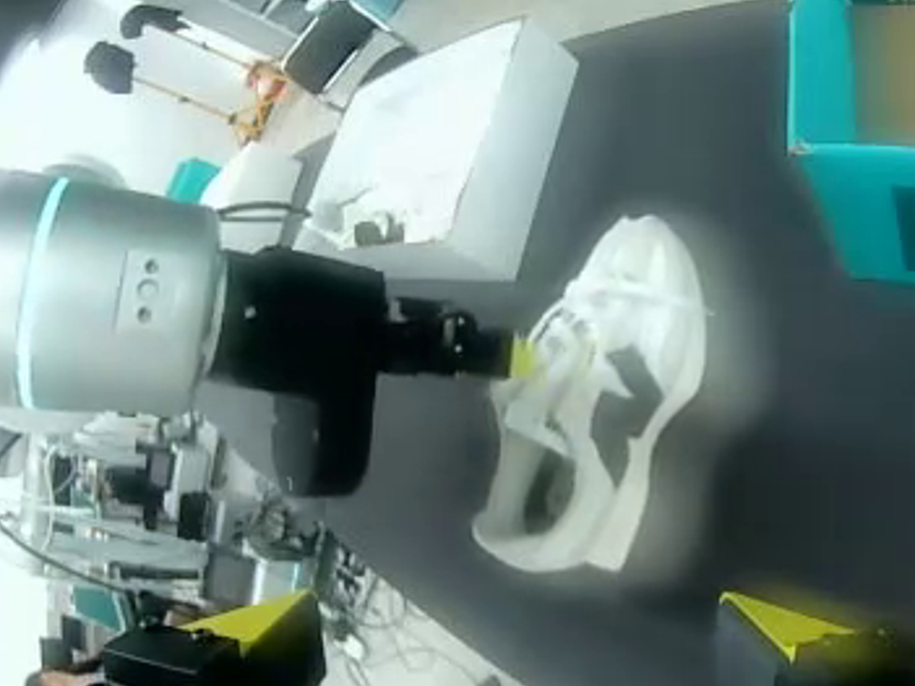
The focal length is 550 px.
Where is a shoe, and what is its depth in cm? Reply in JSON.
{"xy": [621, 343], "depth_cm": 38.8}
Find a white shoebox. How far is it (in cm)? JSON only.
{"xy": [441, 149], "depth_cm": 63.1}
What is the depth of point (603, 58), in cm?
54.0
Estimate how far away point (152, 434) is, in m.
3.407
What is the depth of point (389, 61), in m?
1.410
